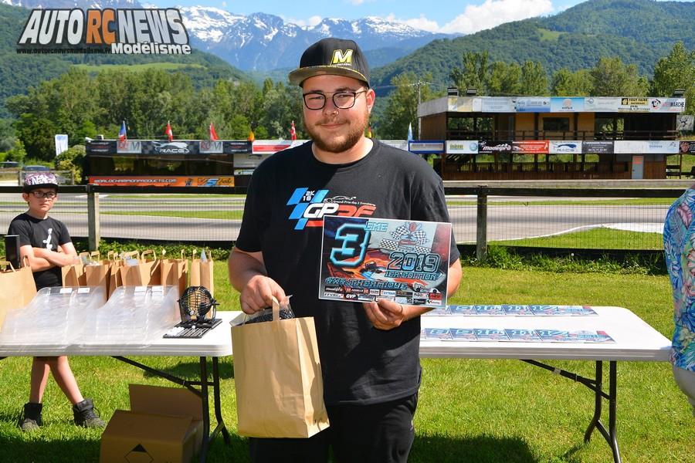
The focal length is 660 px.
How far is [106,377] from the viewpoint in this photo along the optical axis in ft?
18.4

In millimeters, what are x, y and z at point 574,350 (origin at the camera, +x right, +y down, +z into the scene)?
(1212, 636, 3502)

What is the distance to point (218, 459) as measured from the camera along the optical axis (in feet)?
13.9

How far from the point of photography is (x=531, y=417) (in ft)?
15.6

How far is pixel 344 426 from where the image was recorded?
7.80ft

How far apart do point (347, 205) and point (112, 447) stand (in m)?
2.58

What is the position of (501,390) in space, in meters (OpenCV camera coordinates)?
(1.22, 1.26, 5.20)

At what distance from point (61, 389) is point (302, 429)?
3458mm

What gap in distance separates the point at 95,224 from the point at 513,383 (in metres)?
7.33

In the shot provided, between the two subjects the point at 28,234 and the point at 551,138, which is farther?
the point at 551,138

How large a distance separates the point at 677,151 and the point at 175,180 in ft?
130

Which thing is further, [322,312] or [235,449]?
[235,449]

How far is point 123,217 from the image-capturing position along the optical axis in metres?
15.7

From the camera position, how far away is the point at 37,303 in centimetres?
371

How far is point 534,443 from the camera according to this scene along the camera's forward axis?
4.38 meters

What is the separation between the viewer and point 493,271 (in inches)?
374

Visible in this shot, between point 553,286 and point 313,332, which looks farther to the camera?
point 553,286

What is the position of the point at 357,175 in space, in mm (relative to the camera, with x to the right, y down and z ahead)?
(38, -202, 2375)

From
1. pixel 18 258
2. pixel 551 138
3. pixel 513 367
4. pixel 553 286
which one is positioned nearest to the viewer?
pixel 18 258

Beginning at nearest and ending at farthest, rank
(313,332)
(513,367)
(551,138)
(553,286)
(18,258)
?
1. (313,332)
2. (18,258)
3. (513,367)
4. (553,286)
5. (551,138)

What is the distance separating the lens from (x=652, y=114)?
56094mm

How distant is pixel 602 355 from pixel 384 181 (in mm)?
1870

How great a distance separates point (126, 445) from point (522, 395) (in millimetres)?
2926
